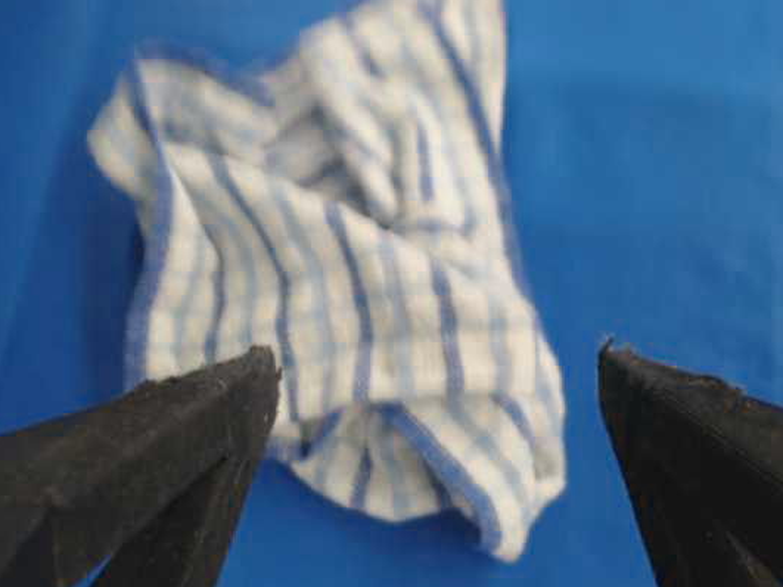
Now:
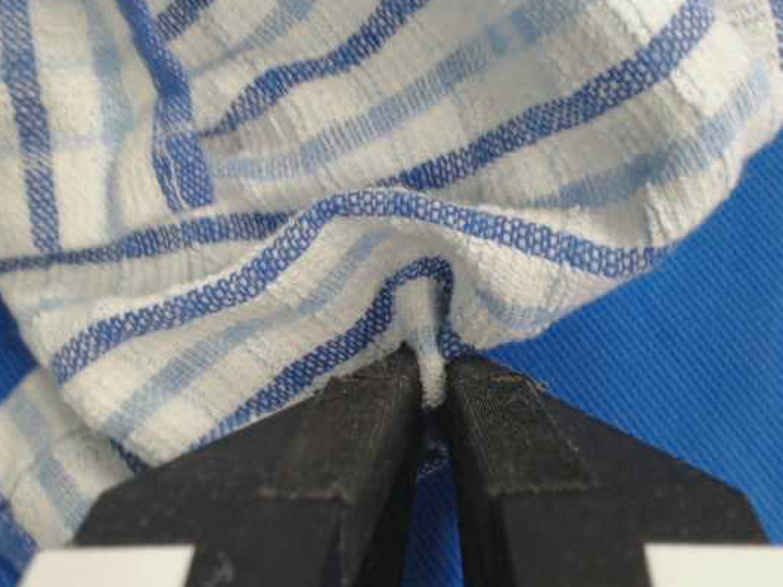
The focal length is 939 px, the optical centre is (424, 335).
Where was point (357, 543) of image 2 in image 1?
on the gripper
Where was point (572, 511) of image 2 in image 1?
on the gripper
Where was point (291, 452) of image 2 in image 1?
on the gripper
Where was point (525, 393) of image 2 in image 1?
on the gripper
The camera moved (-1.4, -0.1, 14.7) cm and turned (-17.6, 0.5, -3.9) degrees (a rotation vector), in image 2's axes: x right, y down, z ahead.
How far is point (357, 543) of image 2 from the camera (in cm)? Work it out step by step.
Match in image 1: it moves with the camera, so can't triangulate
Depth by eye ≈ 8.9 cm
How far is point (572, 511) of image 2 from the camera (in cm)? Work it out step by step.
Match in image 1: it moves with the camera, so can't triangulate
Depth by eye ≈ 8.6 cm
